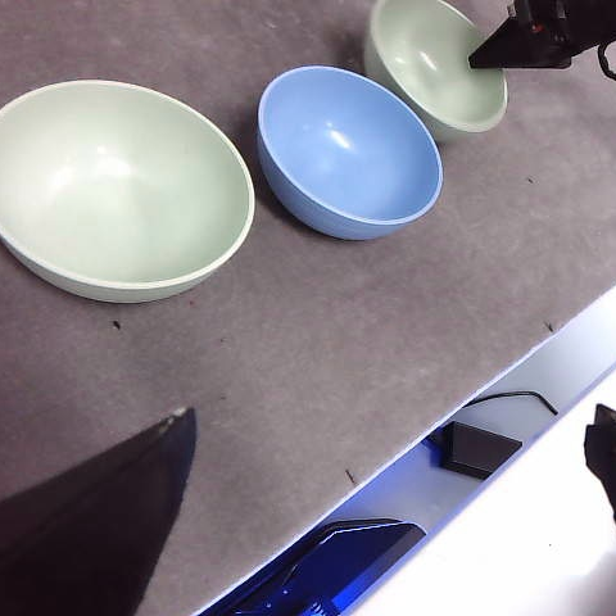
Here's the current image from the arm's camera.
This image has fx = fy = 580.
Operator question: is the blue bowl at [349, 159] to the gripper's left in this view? Yes
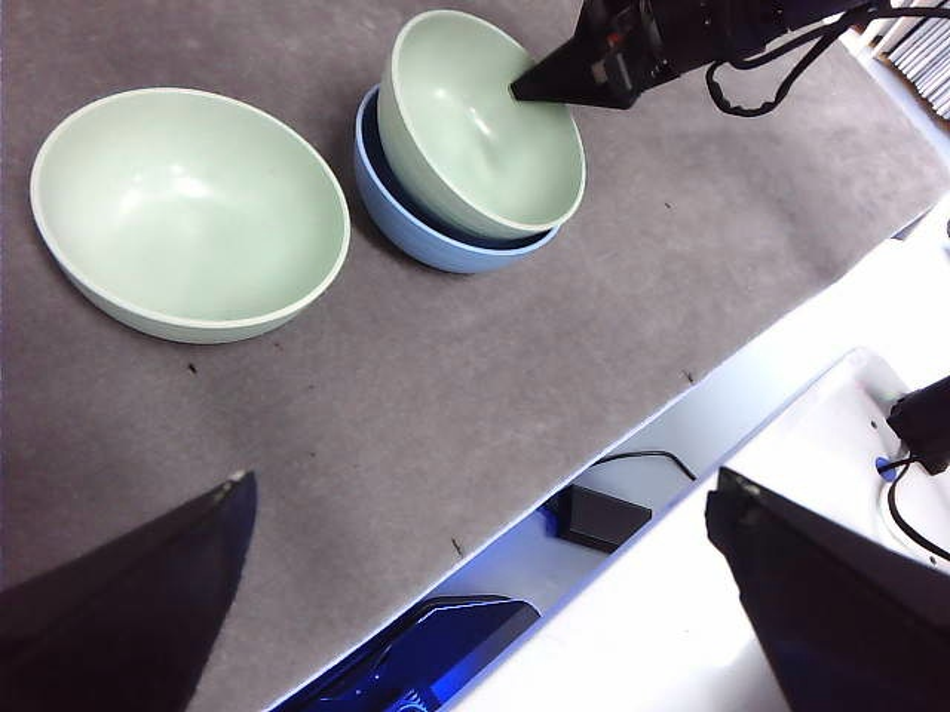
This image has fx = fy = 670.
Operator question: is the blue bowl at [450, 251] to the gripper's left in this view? Yes
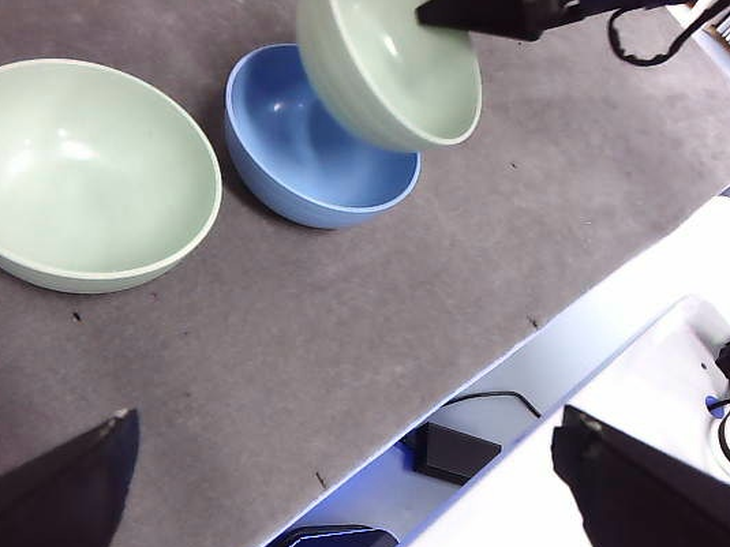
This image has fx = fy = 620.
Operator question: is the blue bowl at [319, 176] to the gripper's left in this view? Yes
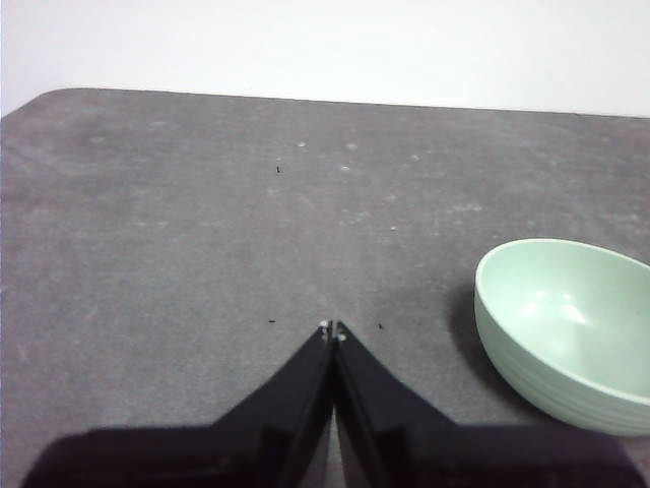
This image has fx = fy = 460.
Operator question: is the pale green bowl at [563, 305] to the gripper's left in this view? No
